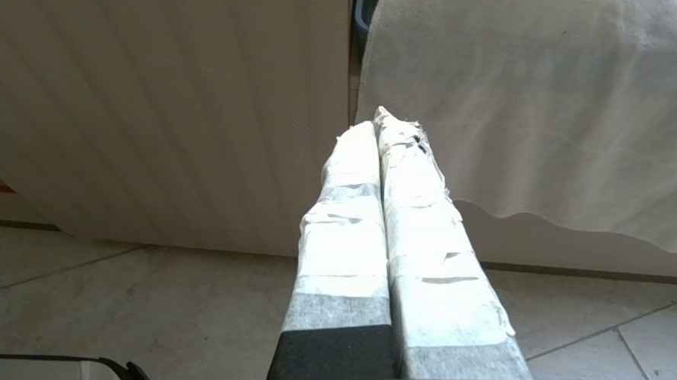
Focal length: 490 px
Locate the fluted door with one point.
(114,51)
